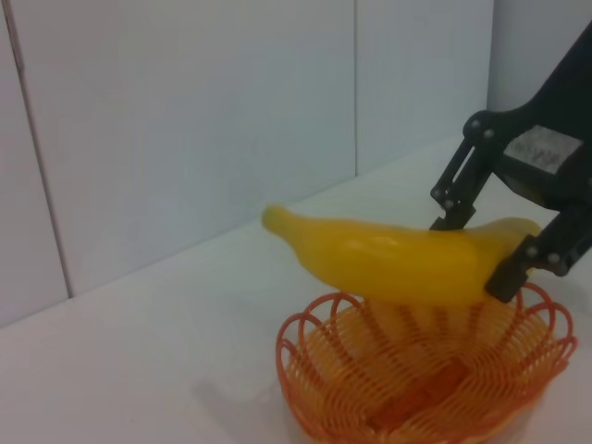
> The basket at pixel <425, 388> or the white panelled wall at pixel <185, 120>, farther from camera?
The white panelled wall.
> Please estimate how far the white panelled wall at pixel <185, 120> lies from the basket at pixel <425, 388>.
29.2 centimeters.
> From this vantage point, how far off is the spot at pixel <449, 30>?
77.5 centimeters.
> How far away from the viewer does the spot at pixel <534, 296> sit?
41.0 centimeters.
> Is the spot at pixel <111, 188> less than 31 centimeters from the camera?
No.
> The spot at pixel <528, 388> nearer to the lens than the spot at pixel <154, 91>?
Yes.
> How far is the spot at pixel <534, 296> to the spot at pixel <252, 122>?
28.7 centimeters.
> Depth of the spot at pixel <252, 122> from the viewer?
53.5 centimeters.
